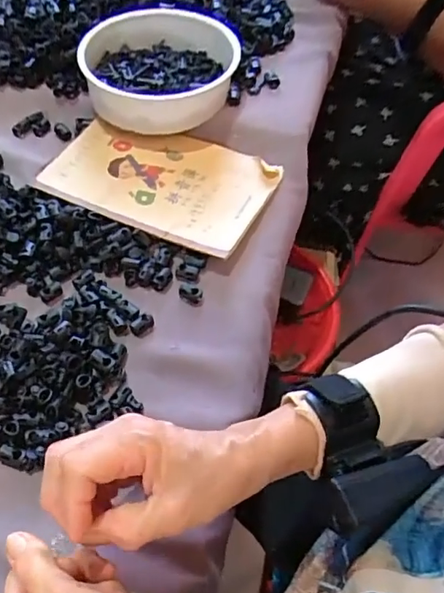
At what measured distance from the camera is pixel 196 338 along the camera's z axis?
0.417 m

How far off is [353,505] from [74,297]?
276 millimetres

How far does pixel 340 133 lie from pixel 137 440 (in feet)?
2.243

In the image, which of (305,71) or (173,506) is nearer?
(173,506)

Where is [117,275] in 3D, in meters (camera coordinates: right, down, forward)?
(-0.095, -0.017, 0.450)

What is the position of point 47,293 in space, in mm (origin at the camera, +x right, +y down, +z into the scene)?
(-152, -2, 424)

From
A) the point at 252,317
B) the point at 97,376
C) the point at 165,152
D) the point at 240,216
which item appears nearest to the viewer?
the point at 97,376

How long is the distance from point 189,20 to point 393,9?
43.1 cm

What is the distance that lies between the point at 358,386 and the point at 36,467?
0.715ft

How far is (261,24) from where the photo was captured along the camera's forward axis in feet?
2.255

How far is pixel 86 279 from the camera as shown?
436 mm

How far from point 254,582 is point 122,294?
55.6 centimetres

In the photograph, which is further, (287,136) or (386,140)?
(386,140)

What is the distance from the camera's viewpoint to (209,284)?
17.98 inches

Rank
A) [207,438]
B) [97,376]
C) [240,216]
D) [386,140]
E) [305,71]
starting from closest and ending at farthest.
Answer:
[207,438] < [97,376] < [240,216] < [305,71] < [386,140]

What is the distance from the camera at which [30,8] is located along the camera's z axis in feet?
2.028

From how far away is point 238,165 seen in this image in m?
0.548

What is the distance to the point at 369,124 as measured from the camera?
0.818 m

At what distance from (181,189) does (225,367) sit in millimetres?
199

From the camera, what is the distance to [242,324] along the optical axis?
433 millimetres

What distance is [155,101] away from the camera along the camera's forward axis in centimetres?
52.5

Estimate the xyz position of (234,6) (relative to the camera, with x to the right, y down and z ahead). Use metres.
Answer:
(0.006, -0.344, 0.701)

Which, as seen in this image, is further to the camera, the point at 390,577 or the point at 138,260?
the point at 138,260
